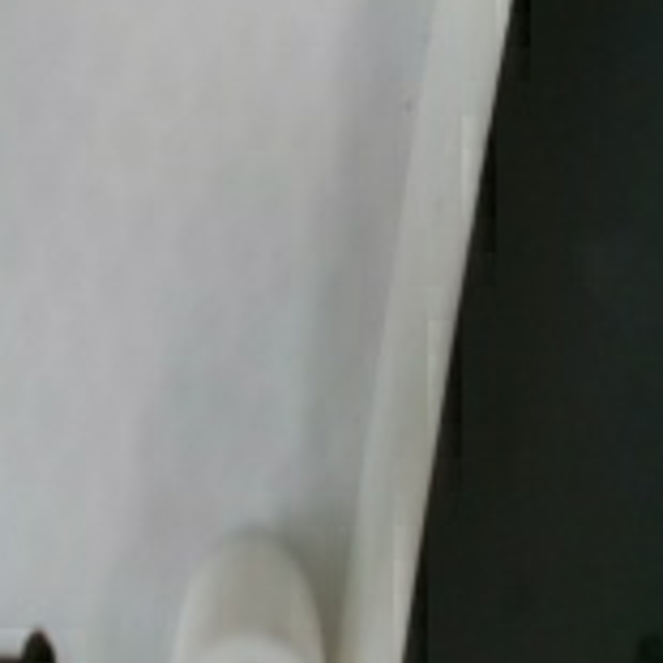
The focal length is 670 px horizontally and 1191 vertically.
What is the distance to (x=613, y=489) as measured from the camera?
158 mm

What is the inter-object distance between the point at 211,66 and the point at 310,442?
0.05 meters

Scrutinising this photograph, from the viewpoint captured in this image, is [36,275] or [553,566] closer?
[36,275]

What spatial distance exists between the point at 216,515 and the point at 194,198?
0.127 feet

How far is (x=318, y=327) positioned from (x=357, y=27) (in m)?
0.04

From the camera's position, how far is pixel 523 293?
0.492 feet

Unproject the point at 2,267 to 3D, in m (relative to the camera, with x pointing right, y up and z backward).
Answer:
(-0.068, 0.007, -0.137)

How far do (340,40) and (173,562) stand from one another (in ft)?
0.24

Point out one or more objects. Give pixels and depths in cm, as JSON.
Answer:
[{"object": "panel", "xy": [113, 263], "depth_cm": 13.8}]

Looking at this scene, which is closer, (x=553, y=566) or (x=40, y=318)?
(x=40, y=318)

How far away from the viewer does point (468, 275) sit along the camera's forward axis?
0.15 meters

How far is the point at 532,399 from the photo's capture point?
153 millimetres

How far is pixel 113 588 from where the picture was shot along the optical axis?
0.475ft

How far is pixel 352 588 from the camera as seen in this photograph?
0.15m

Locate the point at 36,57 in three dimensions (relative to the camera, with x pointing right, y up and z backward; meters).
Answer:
(-0.059, 0.031, -0.132)

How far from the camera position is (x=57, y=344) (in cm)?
13.9

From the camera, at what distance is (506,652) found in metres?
0.16
